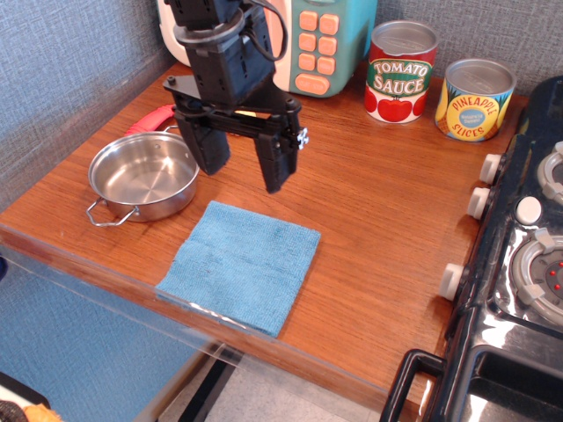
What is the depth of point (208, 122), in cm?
34.9
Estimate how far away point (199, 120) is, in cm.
35.1
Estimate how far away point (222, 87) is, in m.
0.31
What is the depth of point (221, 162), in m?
0.38
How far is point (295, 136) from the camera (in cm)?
31.1
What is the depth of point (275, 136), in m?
0.31
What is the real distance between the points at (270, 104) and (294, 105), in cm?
1.4
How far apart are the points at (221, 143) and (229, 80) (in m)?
0.08
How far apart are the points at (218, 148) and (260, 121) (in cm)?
5.8
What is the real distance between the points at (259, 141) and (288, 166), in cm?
4.0
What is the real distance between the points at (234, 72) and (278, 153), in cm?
5.3
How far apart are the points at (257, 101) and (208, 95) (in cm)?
3.2
